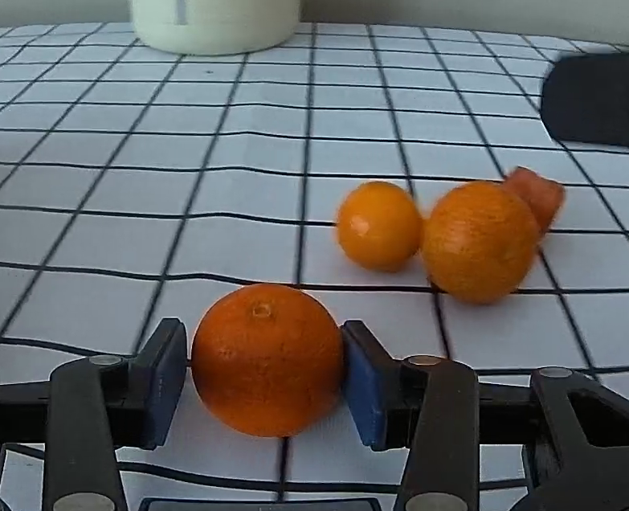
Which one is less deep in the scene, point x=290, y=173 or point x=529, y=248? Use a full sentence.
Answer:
Looking at point x=290, y=173 and point x=529, y=248, what sits nearer the lens is point x=529, y=248.
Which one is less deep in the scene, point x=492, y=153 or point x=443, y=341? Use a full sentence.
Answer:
Looking at point x=492, y=153 and point x=443, y=341, what sits nearer the lens is point x=443, y=341.
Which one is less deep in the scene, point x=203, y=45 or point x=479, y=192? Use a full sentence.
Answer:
Looking at point x=203, y=45 and point x=479, y=192, what sits nearer the lens is point x=479, y=192.
